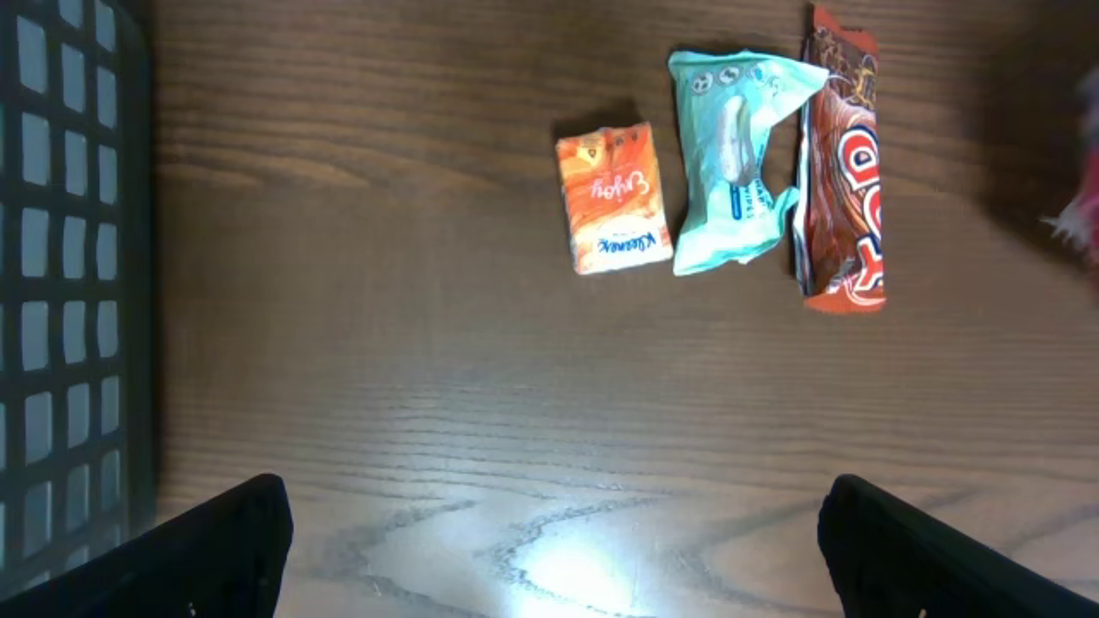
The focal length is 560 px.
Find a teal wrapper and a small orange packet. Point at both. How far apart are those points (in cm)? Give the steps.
Teal wrapper: at (742, 88), depth ≈ 28.4 cm
Small orange packet: at (605, 157), depth ≈ 29.5 cm
Difference in the image plane ≈ 7.7 cm
Depth difference = 29.5 - 28.4 = 1.1 cm
Total distance = √(difference in the image plane² + depth difference²) = √(7.7² + 1.1²) = 7.8 cm
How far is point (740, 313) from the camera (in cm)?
33.0
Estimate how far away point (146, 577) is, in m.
0.067
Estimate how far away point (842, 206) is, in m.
0.295
